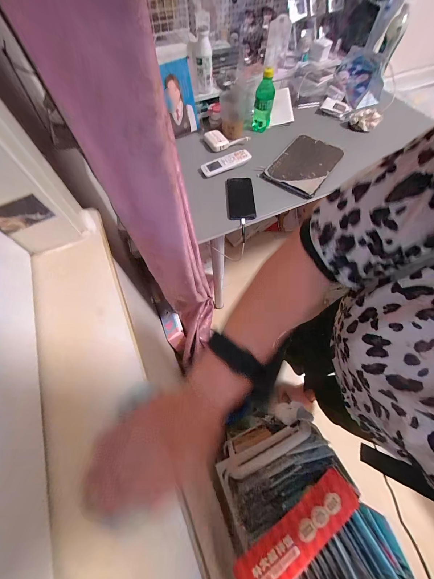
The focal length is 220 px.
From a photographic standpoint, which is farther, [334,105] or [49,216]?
[334,105]

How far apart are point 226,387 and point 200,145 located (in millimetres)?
846

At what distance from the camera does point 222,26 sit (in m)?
0.755

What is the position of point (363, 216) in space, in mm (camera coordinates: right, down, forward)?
(125, -62, 188)

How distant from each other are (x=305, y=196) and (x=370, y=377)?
574 millimetres

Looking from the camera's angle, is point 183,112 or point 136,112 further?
point 183,112

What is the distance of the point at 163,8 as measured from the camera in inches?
23.85

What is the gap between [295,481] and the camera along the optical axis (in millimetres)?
409

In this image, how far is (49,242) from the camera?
35.8 centimetres

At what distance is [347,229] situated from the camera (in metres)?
0.200

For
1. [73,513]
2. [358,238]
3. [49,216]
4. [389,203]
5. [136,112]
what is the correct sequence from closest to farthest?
1. [389,203]
2. [358,238]
3. [73,513]
4. [136,112]
5. [49,216]

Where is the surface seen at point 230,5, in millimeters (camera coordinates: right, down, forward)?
(46, -935, 722)

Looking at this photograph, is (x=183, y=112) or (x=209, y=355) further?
(x=183, y=112)

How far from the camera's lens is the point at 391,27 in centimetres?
77.9

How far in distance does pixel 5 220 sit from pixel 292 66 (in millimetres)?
1090

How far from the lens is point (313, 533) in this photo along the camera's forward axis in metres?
0.363

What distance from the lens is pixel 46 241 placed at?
35.4 cm

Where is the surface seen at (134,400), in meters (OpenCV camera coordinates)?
(-0.100, 0.135, 0.266)

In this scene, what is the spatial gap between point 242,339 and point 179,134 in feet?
2.650

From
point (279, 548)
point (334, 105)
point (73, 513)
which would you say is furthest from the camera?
point (334, 105)

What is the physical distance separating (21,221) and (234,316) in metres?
0.327

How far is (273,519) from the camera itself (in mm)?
375

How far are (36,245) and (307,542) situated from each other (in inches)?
25.66
